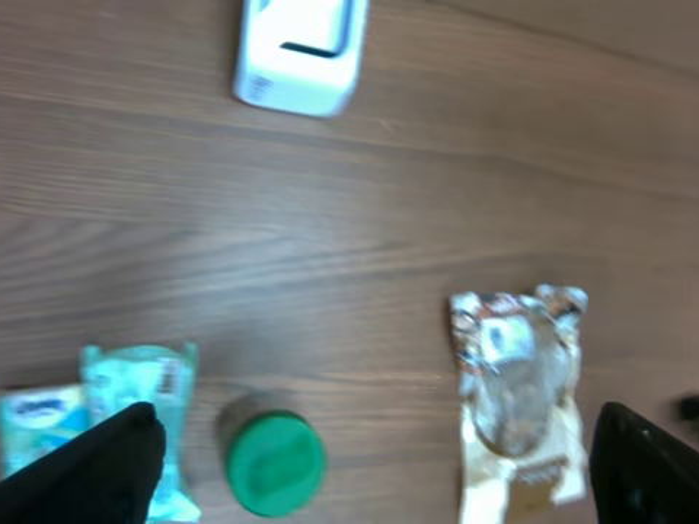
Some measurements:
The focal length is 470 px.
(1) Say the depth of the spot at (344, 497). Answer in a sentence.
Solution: The camera is 40.9 centimetres from the spot at (344, 497).
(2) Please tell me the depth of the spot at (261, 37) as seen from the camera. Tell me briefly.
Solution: Maybe 35.3 centimetres.
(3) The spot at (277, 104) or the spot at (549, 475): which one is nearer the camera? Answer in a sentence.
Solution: The nearer one is the spot at (277, 104).
